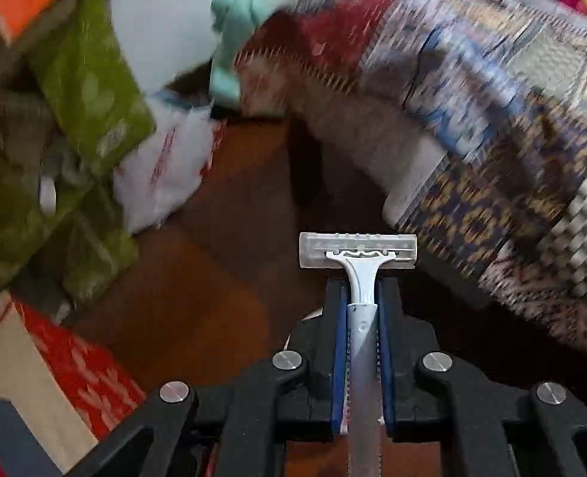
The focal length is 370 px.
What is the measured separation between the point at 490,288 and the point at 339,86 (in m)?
0.317

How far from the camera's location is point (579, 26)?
1.638 ft

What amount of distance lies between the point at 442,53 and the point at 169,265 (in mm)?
696

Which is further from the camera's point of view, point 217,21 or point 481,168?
point 217,21

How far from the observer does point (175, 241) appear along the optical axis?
0.834 meters

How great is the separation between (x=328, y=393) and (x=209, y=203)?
84.0 cm

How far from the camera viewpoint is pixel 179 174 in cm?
82.6

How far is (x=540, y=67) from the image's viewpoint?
380 millimetres

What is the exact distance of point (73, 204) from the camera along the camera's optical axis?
1.645ft

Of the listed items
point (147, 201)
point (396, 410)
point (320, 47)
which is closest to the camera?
point (396, 410)

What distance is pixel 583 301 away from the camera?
0.330 metres

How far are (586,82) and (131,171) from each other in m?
0.883

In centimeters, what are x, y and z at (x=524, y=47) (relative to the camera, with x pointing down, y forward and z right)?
(-26.5, 38.6, 31.4)

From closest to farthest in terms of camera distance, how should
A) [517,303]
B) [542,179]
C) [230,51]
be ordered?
[542,179]
[517,303]
[230,51]

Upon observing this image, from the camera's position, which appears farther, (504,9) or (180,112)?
(180,112)

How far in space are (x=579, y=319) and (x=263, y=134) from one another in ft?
2.833

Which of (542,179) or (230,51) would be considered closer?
(542,179)

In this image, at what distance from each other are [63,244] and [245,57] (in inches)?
18.86

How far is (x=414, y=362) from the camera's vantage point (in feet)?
0.258

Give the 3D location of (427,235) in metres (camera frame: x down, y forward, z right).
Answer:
(-0.002, 0.404, 0.154)

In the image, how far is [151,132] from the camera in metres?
0.541

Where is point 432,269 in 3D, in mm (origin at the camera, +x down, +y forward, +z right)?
(69, 722, 286)

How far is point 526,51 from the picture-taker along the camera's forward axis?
15.30 inches
